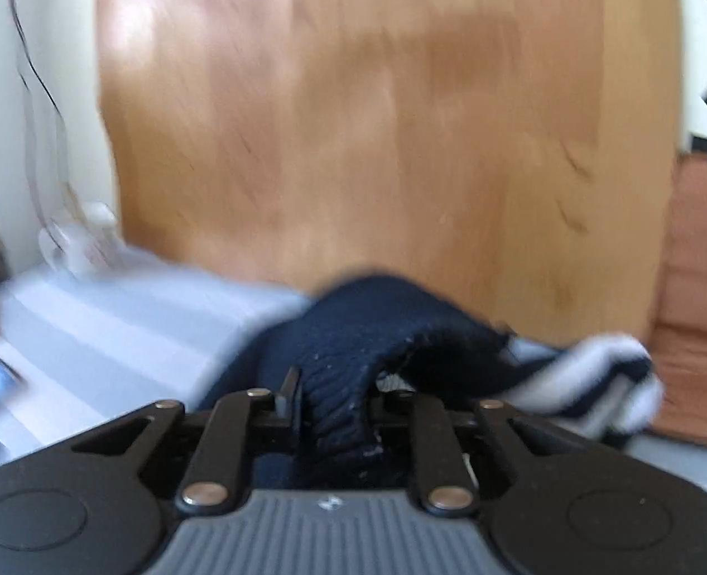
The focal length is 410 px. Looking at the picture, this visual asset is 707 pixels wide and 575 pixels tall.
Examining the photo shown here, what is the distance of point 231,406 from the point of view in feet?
0.28

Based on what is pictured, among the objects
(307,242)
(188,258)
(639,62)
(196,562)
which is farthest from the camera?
(188,258)

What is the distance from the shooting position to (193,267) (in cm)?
62.1

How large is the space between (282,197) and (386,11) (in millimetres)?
266

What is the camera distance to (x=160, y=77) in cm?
49.9

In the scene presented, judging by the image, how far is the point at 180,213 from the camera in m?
0.59

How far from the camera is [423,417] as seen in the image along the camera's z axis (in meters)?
0.08

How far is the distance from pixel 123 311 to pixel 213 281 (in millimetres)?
149

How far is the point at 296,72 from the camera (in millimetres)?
443

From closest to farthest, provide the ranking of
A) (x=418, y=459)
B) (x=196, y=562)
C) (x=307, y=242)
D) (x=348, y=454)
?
(x=196, y=562)
(x=418, y=459)
(x=348, y=454)
(x=307, y=242)

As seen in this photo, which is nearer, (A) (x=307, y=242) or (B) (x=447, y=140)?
(B) (x=447, y=140)

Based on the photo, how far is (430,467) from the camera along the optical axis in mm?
63

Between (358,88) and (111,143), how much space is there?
1.440 feet

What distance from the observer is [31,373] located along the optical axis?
0.38 meters

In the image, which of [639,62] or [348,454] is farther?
[639,62]

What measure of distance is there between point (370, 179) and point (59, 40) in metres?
0.68

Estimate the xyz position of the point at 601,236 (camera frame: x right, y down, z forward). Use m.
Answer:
(0.266, -0.052, 0.385)

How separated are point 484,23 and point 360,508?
0.45m

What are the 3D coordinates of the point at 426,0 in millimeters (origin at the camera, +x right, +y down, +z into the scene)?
(85, -308, 366)

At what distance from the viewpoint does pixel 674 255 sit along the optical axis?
13.92 inches

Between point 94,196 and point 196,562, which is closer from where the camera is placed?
point 196,562

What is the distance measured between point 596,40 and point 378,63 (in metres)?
0.24

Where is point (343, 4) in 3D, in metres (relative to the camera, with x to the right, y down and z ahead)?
(-0.006, -0.320, 0.393)
